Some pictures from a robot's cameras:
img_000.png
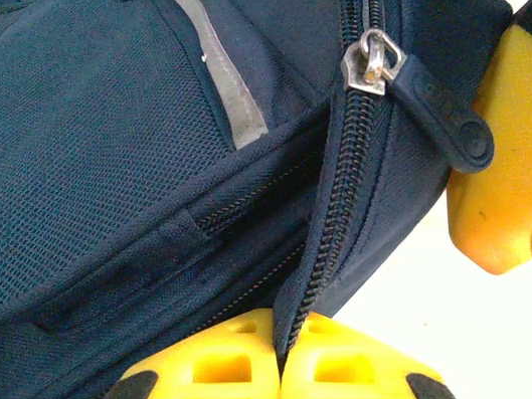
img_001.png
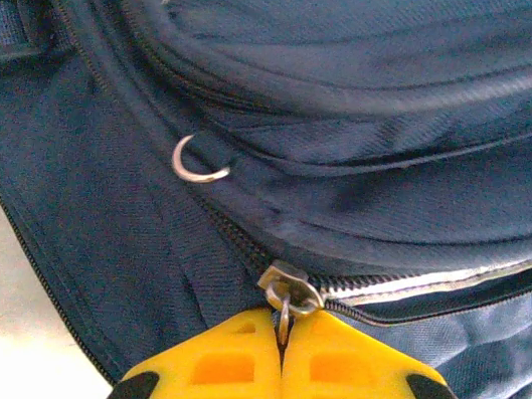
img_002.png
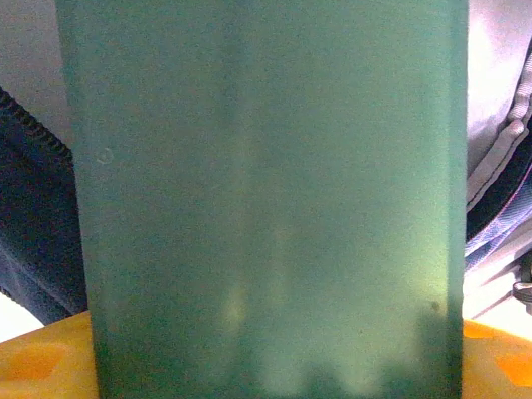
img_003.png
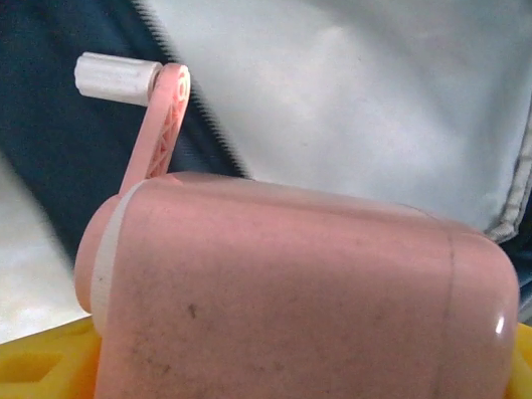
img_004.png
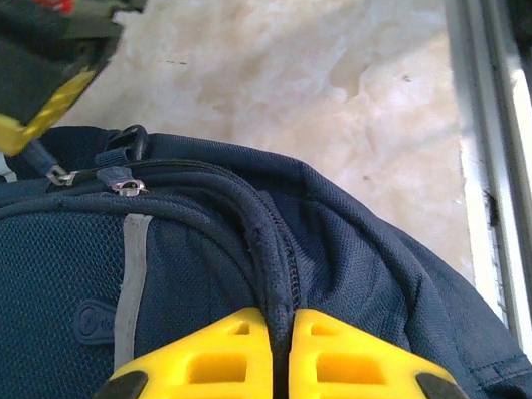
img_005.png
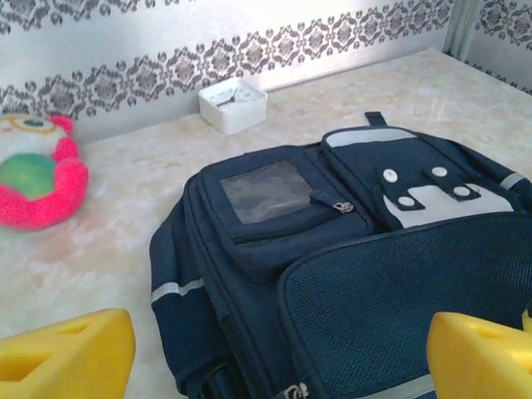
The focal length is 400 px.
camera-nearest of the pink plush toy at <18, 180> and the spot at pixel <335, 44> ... The pink plush toy at <18, 180>
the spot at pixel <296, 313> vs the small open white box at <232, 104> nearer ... The spot at pixel <296, 313>
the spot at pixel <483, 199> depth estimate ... 0.342 m
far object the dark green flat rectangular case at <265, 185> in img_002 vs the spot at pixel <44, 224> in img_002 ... The spot at pixel <44, 224> in img_002
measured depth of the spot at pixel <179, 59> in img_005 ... 0.594 m
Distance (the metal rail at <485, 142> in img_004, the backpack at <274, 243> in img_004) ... 0.208 m
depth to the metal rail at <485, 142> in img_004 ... 0.249 m
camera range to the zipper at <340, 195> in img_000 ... 0.085 m
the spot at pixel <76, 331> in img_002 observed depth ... 0.077 m
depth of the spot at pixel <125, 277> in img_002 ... 0.069 m
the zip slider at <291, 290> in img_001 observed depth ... 0.087 m
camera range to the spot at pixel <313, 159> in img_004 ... 0.274 m
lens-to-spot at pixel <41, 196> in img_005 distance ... 0.439 m
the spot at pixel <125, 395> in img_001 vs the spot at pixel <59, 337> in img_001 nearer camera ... The spot at pixel <125, 395> in img_001
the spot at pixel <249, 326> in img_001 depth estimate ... 0.082 m
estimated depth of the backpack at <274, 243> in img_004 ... 0.104 m
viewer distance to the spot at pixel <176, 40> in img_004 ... 0.357 m
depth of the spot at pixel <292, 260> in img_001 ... 0.087 m
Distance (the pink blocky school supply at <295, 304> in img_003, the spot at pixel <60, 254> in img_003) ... 0.197 m
